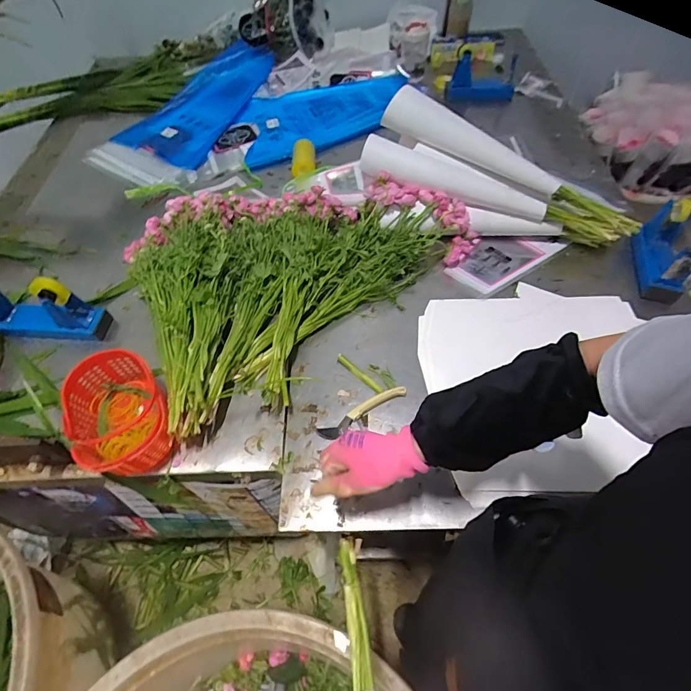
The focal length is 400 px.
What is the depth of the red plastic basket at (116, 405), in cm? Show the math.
Opposite edges: (116, 348), (116, 475)
Real size: about 20.7 cm
Apparent size = 475 - 348 = 127 px
Distance = focal length * real size / apparent size = 400 * 20.7 / 127 = 65.2 cm
